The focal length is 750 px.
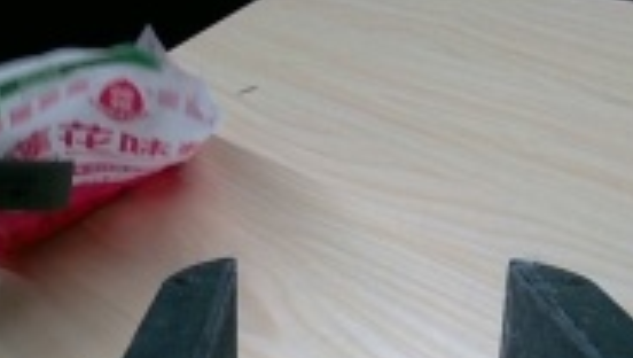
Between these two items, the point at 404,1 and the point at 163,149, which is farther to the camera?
the point at 404,1

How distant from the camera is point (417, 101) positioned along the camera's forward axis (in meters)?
0.486

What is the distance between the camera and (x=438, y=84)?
0.498 m

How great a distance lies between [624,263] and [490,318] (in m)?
0.069

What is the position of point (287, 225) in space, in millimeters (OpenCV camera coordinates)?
(-16, 26, 414)

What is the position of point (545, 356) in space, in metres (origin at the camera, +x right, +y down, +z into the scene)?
(0.027, 0.021, 0.086)

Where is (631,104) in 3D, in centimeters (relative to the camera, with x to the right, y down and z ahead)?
(18.1, -4.2, 44.0)

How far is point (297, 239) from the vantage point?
403mm

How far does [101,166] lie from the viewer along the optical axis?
0.370 metres

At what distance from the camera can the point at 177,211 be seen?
0.443m

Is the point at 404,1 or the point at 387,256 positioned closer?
the point at 387,256

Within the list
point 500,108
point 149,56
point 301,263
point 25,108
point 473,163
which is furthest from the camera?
point 500,108

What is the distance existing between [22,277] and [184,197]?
10.3 cm

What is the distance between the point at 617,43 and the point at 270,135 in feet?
0.758

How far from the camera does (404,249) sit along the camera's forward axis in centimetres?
38.1

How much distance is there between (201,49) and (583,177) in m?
0.325

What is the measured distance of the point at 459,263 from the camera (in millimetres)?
365

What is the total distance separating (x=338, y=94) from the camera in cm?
51.1

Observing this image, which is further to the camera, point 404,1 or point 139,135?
point 404,1

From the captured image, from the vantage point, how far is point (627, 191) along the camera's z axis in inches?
15.09

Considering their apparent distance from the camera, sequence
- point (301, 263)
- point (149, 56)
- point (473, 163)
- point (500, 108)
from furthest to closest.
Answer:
point (500, 108) > point (473, 163) > point (301, 263) > point (149, 56)

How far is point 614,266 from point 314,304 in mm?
141

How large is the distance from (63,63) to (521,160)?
243mm
